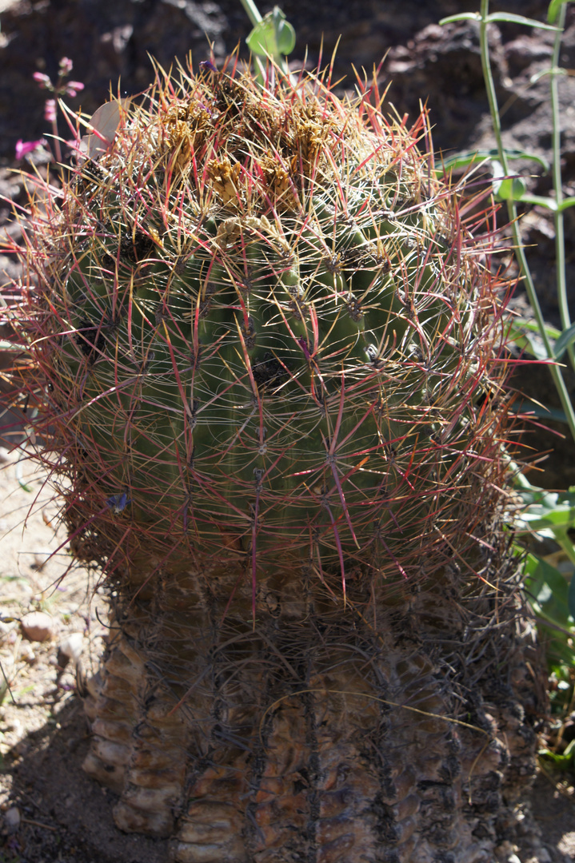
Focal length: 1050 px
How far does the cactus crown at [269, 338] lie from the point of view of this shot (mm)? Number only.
538

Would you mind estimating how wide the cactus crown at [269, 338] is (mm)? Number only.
287

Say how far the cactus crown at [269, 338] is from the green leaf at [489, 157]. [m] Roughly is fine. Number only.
0.25

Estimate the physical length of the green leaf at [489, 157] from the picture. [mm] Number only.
73

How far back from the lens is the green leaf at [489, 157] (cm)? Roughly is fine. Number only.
70

